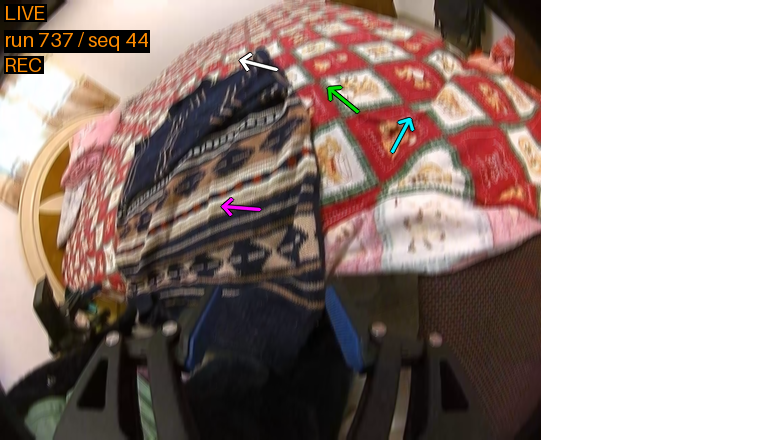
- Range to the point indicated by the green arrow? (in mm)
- Roughly 237 millimetres.
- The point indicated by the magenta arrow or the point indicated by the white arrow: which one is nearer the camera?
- That's the point indicated by the magenta arrow.
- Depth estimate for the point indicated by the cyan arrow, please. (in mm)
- I'd say 168 millimetres.
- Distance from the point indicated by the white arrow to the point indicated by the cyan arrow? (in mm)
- It's about 509 millimetres.
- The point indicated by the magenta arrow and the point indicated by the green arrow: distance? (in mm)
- roughly 228 millimetres
